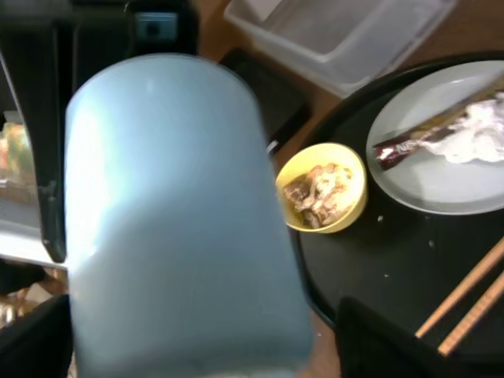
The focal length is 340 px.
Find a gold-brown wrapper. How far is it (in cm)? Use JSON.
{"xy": [427, 137], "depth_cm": 38.1}
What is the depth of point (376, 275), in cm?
38.7
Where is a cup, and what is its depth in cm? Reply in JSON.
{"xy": [181, 210], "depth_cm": 7.9}
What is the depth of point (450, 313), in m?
0.328
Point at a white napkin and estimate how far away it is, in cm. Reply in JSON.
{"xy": [500, 124], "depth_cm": 33.5}
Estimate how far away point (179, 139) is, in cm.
8.7
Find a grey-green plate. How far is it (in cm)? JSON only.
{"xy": [458, 172], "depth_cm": 37.3}
